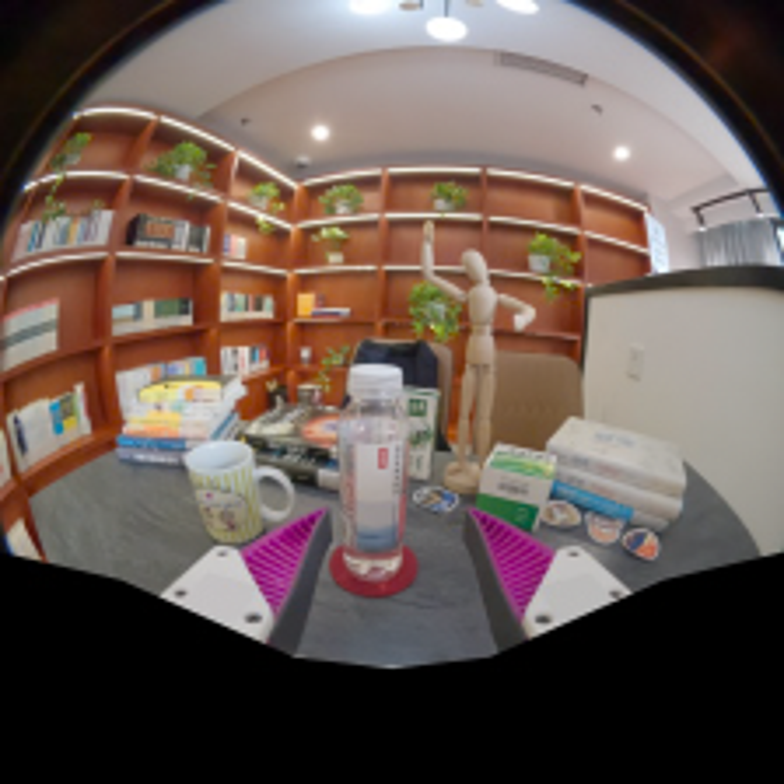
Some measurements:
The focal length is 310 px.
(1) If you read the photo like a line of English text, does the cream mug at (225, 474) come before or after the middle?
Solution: before
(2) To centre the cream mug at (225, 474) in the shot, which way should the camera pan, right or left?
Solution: left
